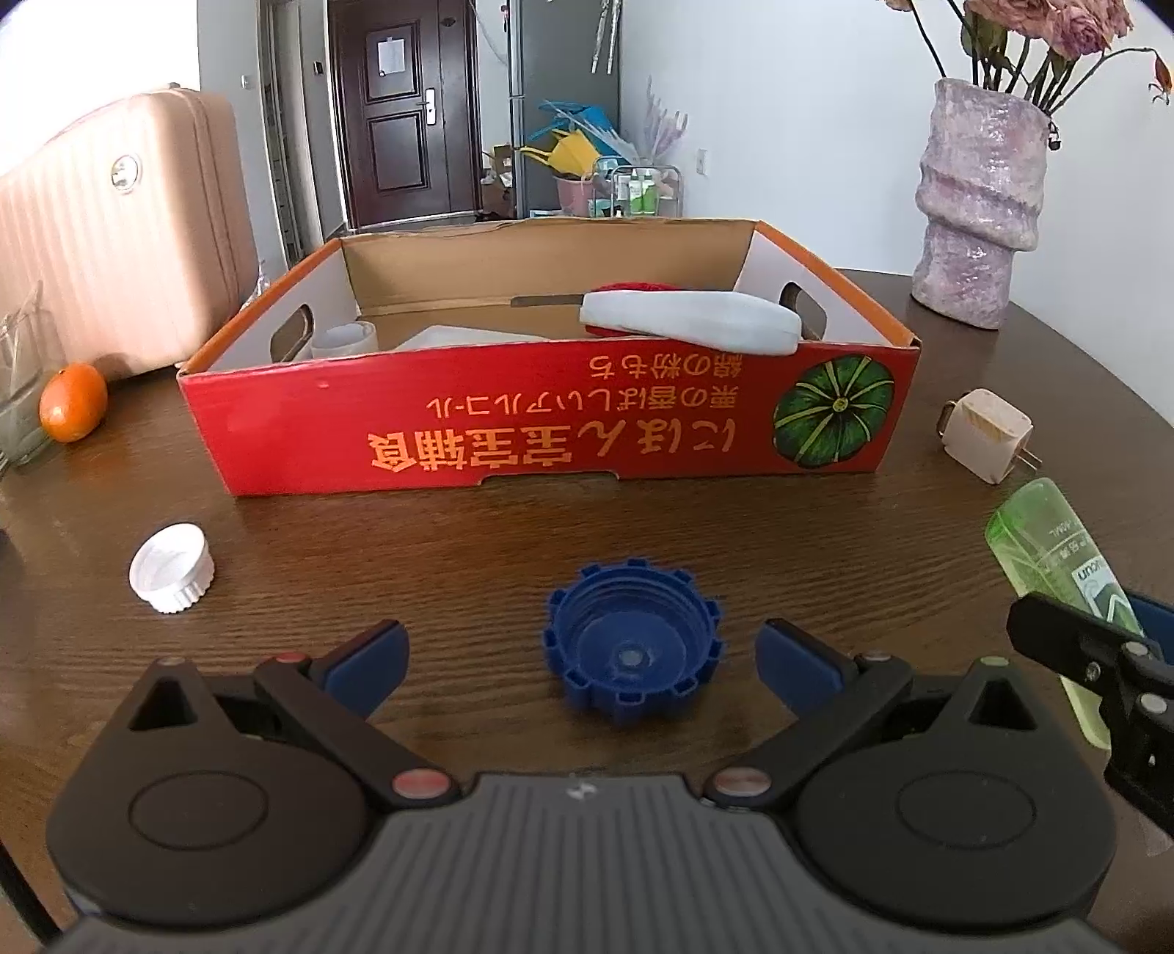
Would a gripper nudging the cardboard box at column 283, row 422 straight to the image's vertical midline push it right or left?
right
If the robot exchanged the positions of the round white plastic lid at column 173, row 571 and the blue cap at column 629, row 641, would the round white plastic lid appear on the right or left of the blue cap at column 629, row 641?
right
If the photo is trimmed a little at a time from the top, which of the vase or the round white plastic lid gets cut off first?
the vase
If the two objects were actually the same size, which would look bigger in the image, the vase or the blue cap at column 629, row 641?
the blue cap
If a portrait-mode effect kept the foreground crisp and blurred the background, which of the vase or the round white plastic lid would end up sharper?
the round white plastic lid
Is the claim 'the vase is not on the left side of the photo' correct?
yes
